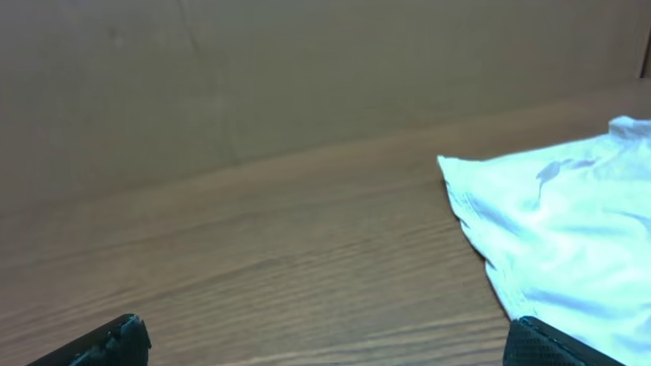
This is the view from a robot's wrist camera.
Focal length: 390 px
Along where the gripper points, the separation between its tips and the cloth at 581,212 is 25 cm.
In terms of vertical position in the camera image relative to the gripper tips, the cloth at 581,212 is further up.
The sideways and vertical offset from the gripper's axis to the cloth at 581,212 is 24 cm right and 9 cm down.
